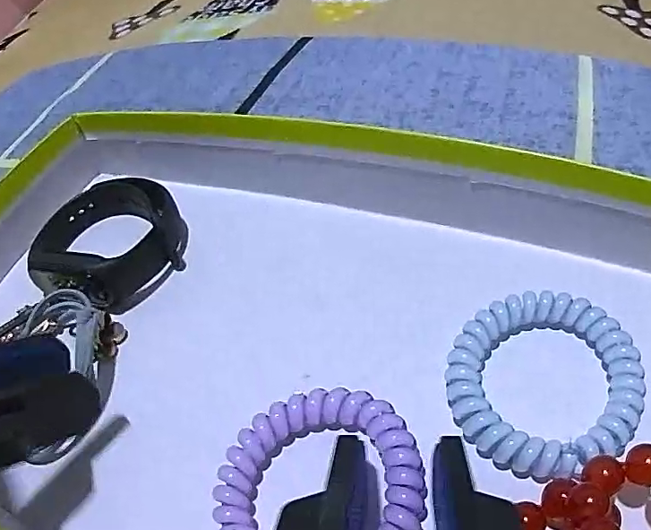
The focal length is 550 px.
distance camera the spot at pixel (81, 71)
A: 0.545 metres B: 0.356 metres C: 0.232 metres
B: 0.356 metres
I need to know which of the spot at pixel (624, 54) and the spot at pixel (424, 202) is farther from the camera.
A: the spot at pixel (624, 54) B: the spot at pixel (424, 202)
A: the spot at pixel (624, 54)
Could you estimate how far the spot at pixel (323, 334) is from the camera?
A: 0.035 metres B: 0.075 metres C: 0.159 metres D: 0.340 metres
C: 0.159 metres
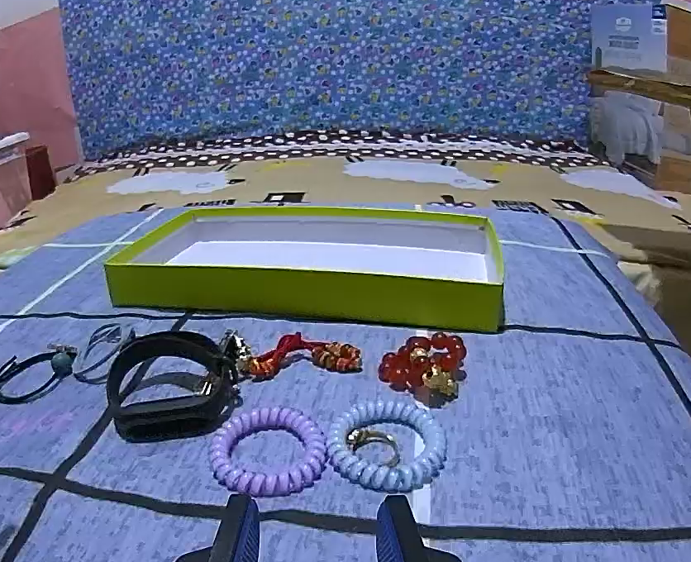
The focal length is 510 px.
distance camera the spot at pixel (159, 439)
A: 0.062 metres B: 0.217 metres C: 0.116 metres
B: 0.217 metres
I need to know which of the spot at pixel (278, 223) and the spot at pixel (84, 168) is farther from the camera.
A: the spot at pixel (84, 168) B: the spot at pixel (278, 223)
A: the spot at pixel (84, 168)
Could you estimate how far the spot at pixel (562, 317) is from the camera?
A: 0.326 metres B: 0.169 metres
A: 0.326 metres
